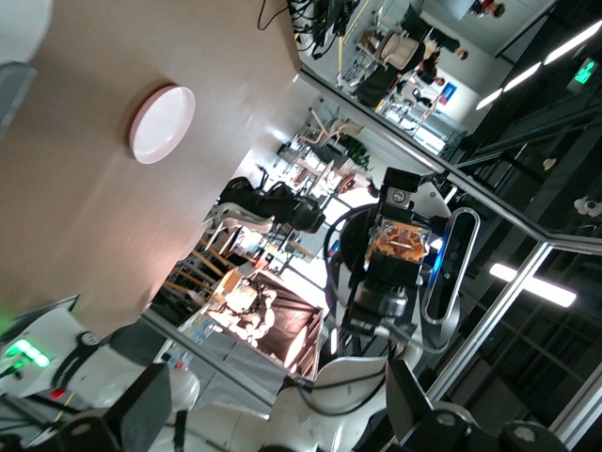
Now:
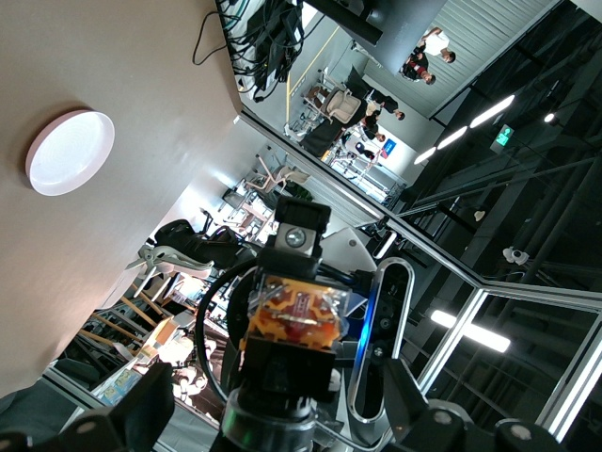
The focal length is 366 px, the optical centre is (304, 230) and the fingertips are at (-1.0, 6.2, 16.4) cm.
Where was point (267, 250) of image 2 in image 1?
[384, 204]
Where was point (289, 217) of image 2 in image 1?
[393, 183]
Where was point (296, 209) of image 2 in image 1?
[398, 177]
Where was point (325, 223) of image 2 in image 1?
[417, 186]
